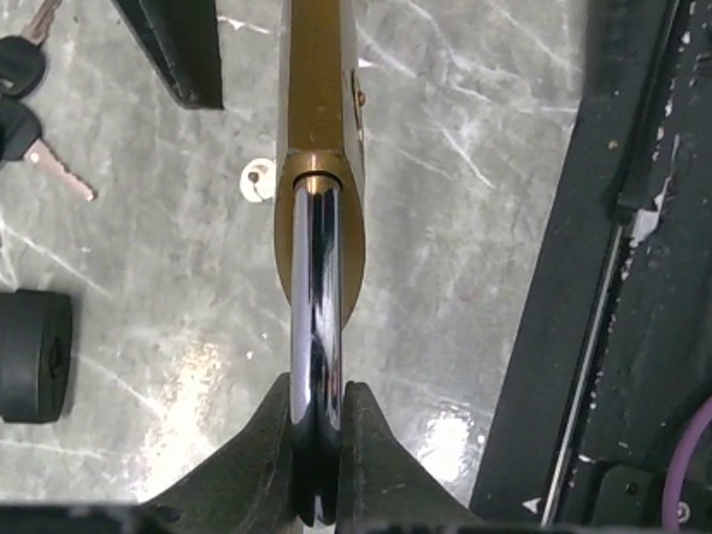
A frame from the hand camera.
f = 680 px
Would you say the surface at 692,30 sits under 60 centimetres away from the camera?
Yes
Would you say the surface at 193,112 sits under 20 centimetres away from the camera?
No
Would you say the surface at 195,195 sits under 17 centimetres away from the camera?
No
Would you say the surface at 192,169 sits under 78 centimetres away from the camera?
Yes
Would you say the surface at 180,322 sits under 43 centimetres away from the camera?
Yes
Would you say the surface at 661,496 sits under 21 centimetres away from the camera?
No
